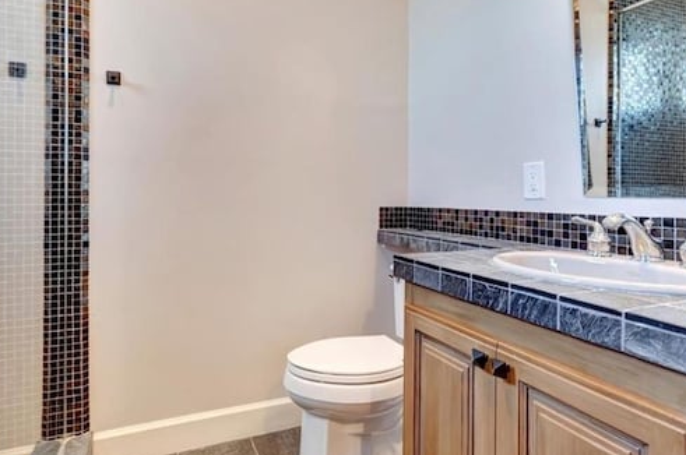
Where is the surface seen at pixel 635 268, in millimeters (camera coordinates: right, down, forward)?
(688, 99, 1141)

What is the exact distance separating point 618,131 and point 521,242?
449 mm

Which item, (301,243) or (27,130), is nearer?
(27,130)

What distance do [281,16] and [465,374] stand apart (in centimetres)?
161

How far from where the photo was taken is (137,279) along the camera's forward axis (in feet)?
5.39

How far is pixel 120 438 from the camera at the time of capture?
5.29 feet

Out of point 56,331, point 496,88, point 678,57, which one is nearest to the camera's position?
point 678,57

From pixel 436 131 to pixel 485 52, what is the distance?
1.25ft

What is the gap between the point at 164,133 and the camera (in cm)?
167

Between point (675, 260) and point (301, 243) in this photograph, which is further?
point (301, 243)

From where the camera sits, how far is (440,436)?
1012mm

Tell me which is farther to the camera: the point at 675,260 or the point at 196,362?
the point at 196,362

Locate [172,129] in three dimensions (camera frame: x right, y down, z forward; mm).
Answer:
(-654, -376, 1688)

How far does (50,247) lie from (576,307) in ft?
5.18

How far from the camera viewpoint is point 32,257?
1.46 metres

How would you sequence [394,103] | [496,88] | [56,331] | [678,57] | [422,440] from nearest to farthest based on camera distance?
[422,440]
[678,57]
[56,331]
[496,88]
[394,103]

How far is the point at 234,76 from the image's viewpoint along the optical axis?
180 centimetres

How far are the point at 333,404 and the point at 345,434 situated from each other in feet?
0.59

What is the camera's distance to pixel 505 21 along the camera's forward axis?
175cm

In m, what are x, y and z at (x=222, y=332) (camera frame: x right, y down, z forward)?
(-0.50, 0.43, 1.81)

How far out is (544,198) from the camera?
1.60 m

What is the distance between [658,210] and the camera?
4.20ft

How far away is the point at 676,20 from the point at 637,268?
26.8 inches
